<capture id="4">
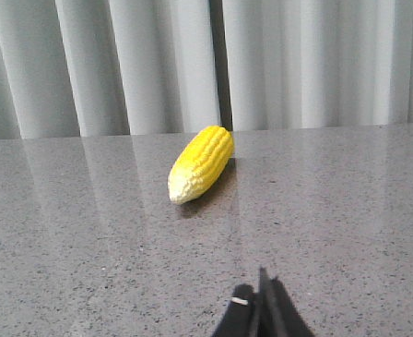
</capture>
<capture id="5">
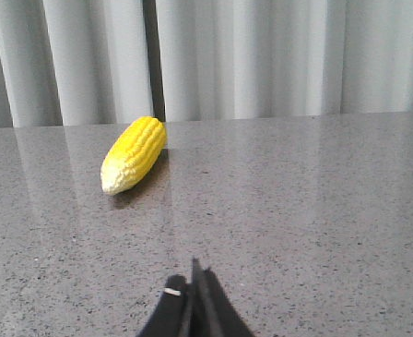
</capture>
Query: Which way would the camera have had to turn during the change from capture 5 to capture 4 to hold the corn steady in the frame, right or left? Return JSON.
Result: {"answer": "right"}
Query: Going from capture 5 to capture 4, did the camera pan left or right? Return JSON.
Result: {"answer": "left"}
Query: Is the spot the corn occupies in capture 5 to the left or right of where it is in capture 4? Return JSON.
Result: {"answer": "left"}
